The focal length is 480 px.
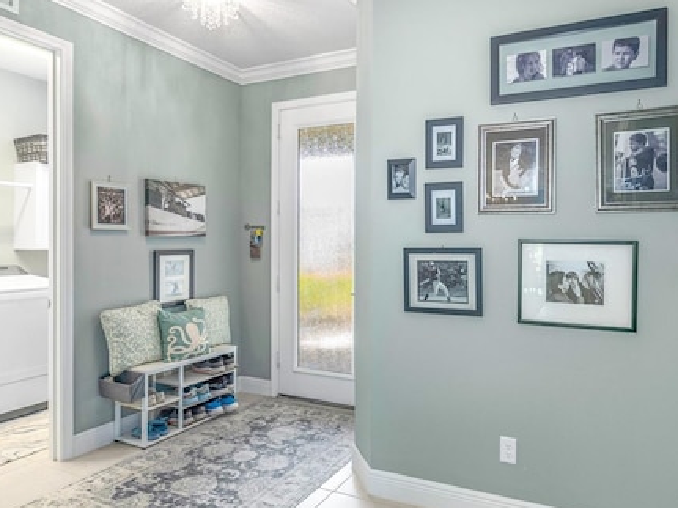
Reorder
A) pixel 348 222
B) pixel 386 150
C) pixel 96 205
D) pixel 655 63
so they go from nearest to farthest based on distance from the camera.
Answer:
pixel 655 63 → pixel 386 150 → pixel 96 205 → pixel 348 222

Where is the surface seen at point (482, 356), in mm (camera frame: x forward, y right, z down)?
(2098, 656, 467)

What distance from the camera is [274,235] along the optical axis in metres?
3.98

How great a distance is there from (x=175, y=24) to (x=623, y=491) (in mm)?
3651

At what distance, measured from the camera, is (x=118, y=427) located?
10.6 ft

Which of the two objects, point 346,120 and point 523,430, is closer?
point 523,430

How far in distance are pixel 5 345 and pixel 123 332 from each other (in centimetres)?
110

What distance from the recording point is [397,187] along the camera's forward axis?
7.56 feet

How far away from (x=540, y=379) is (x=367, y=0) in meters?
2.04

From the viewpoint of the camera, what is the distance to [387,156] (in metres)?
2.34

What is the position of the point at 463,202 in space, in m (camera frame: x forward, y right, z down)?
(2.14, 0.57, -0.24)

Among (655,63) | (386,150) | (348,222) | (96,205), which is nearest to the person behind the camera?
(655,63)

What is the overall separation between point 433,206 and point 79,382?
7.79ft

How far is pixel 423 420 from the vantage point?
7.37 ft

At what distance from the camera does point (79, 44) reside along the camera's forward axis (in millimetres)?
3051

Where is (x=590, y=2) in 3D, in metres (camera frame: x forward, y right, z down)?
(1.88, 1.04, -1.03)

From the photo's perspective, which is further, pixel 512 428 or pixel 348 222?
pixel 348 222

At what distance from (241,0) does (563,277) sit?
2409 mm

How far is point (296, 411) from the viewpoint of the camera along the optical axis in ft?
11.8

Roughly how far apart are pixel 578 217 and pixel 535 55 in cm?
72

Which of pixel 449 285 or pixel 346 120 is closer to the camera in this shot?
pixel 449 285

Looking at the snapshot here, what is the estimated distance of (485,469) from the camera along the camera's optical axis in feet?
6.83

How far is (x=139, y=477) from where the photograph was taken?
2692 mm
